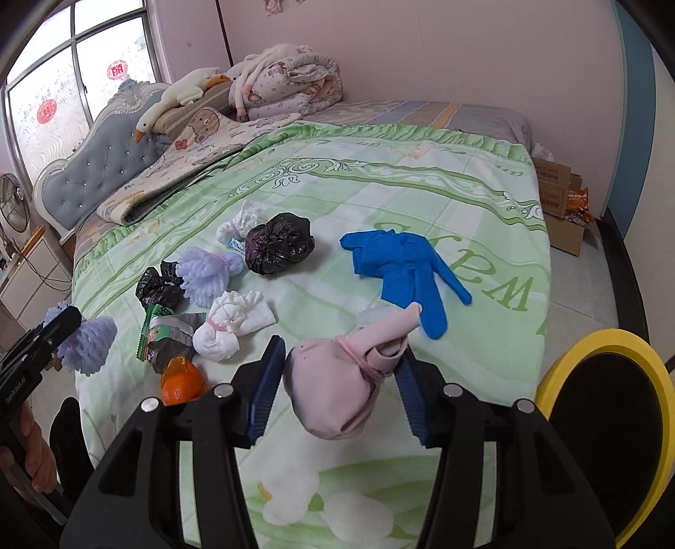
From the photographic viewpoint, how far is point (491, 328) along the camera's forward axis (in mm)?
208

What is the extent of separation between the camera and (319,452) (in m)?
0.15

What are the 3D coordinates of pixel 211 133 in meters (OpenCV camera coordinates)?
(-0.784, -0.860, 1.277)

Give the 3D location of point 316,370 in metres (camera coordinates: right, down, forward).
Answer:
(-0.009, 0.038, 0.097)

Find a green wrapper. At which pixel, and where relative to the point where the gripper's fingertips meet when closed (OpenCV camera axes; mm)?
[165,333], offset (-156, 16, 58)

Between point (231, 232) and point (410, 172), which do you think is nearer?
point (231, 232)

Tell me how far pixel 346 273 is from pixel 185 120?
1.60 meters

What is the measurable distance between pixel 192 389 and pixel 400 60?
1.75m

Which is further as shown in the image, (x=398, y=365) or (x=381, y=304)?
(x=381, y=304)

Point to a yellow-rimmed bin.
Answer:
(608, 338)

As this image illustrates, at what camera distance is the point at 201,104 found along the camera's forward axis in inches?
47.55

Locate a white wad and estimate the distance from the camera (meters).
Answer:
(232, 325), 0.217 meters

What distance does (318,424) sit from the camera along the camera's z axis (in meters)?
0.09

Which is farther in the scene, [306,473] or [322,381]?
[306,473]

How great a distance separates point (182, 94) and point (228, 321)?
1.83 m

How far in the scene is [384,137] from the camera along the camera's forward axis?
2.201 ft

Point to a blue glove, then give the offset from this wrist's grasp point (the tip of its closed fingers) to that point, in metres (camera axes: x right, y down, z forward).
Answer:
(401, 262), offset (0.057, -0.048, 0.112)

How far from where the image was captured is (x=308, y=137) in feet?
2.70

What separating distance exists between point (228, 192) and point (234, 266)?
35.4cm

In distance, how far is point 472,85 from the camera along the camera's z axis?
3.332 ft

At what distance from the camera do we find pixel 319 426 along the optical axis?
0.09 meters

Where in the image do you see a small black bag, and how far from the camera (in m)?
(157, 289), 0.261 m
